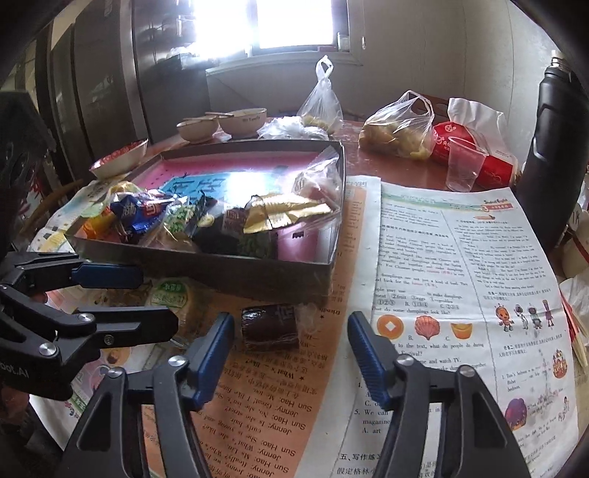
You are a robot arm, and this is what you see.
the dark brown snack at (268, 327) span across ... 28 mm.
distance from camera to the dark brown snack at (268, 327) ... 109 mm.
